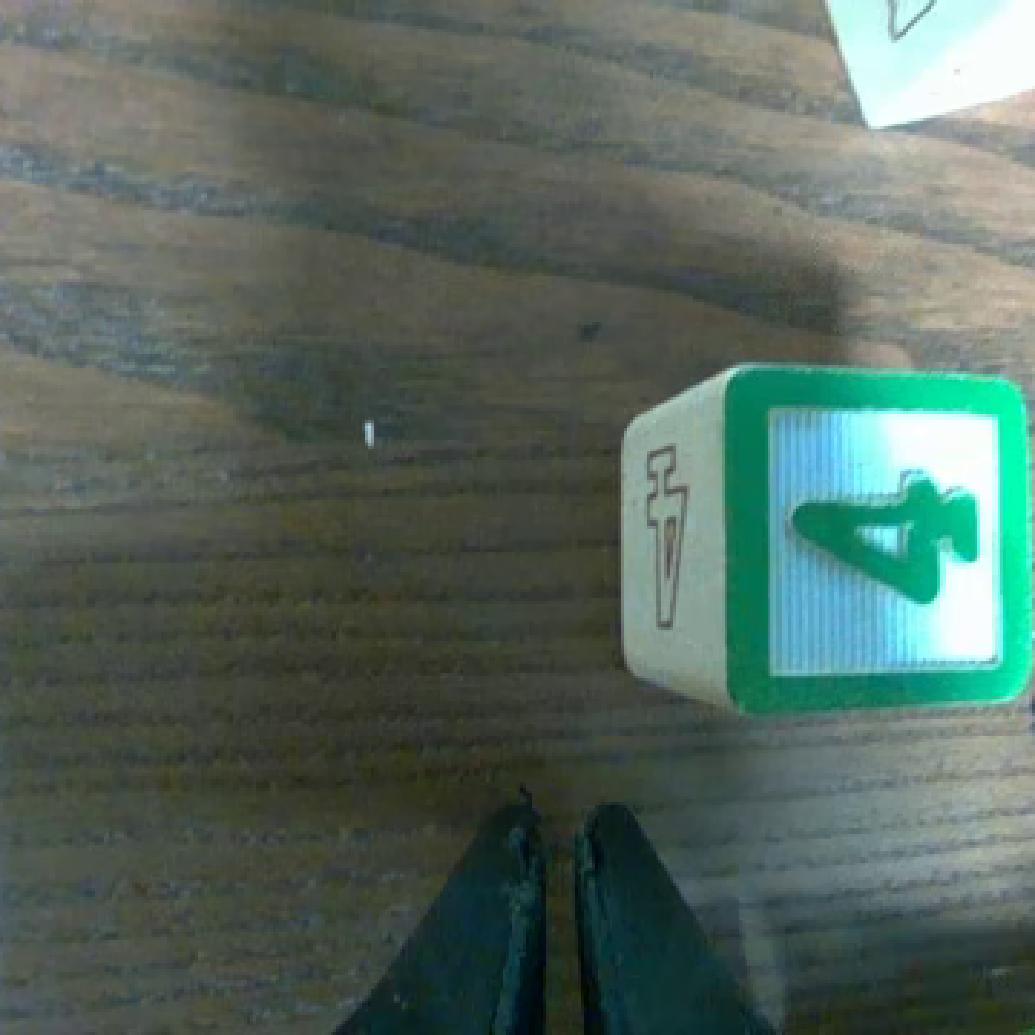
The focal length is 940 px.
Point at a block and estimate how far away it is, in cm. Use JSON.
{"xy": [826, 518], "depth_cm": 7.9}
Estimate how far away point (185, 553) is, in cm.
9.5
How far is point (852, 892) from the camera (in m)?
0.110
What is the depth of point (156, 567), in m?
0.095
